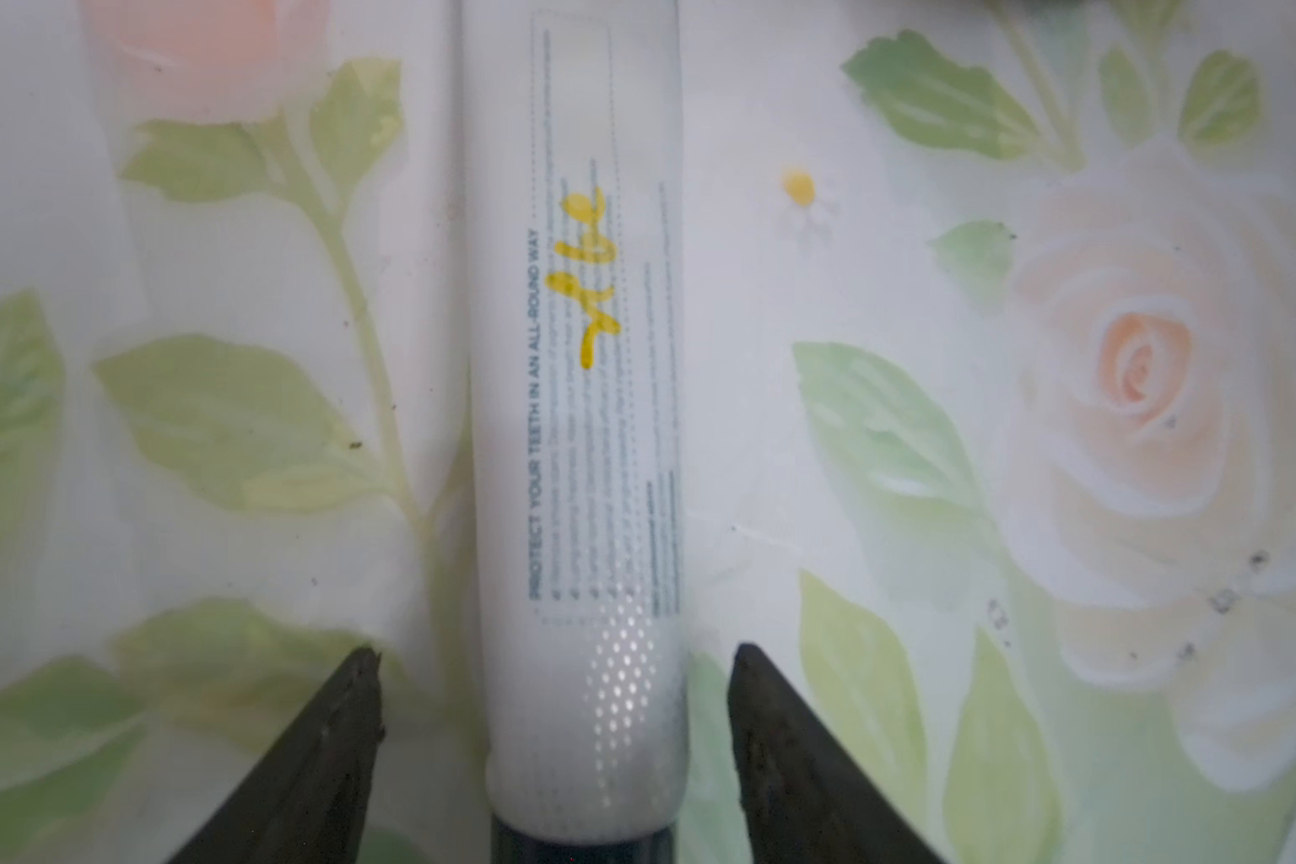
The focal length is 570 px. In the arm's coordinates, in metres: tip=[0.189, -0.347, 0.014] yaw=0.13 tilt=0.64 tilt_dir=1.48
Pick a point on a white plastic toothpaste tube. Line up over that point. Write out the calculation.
White plastic toothpaste tube: pixel (570, 17)
Where the gripper would land: (567, 686)
Offset right in the picture ≈ 0.002 m
Offset up in the picture ≈ 0.118 m
Picture right, in the arm's axes = (cos(yaw), sin(yaw)) = (cos(0.13), sin(0.13)) = (0.992, 0.130)
Picture up, in the arm's axes = (-sin(yaw), cos(yaw)) = (-0.130, 0.992)
Move = offset right × picture right + offset up × picture up = 0.002 × (0.992, 0.130) + 0.118 × (-0.130, 0.992) = (-0.013, 0.117) m
New position = tip + move = (0.189, -0.347) + (-0.013, 0.117) = (0.176, -0.230) m
Length of the move = √((-0.013)² + 0.117²) = 0.118 m
Lined up before the move (within 0.02 m)? 0.118 ≥ 0.02, so no
